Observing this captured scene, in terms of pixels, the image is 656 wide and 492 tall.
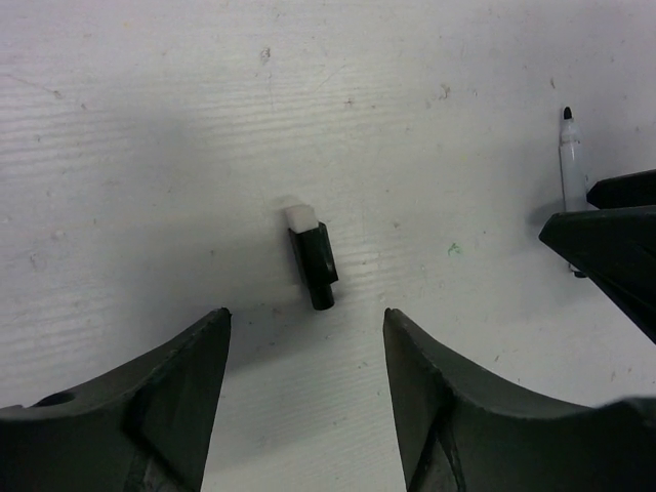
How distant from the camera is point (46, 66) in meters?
0.12

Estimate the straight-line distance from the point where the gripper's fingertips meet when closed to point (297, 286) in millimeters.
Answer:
16

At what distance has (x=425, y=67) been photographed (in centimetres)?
15.9

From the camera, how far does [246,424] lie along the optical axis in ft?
0.54

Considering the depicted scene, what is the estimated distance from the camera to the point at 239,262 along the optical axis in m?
0.15

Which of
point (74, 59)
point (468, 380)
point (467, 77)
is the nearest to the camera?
point (468, 380)

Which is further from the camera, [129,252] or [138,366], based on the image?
[129,252]

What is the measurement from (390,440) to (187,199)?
14.7cm

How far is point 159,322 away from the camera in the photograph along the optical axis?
144mm

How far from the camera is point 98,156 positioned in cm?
12.6

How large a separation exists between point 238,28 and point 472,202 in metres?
0.12

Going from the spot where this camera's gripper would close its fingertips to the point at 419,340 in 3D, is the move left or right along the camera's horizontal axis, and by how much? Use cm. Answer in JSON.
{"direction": "right", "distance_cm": 3.1}

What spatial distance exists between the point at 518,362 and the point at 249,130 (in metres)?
0.18

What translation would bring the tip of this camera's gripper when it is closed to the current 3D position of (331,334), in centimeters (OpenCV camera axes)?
(0.7, 1.2, 2.2)

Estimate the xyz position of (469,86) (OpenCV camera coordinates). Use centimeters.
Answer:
(5.7, -6.9, 16.8)

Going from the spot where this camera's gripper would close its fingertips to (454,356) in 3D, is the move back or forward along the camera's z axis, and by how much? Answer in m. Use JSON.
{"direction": "back", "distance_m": 0.050}

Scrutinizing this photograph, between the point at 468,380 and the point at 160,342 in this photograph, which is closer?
the point at 468,380

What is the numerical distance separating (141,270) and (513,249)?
166 mm

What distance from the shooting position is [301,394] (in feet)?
0.56

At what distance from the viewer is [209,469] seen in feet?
0.54

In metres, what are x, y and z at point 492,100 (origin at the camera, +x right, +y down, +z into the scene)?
(0.069, -0.065, 0.174)

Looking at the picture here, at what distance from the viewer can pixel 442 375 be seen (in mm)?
85

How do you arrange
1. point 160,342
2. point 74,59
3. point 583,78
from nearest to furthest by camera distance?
point 74,59, point 160,342, point 583,78

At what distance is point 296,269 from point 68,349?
0.274ft

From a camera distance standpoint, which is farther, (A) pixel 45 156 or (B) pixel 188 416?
(A) pixel 45 156

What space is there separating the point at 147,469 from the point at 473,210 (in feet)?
0.52

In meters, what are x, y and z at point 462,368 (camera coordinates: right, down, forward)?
(0.029, 0.027, 0.089)
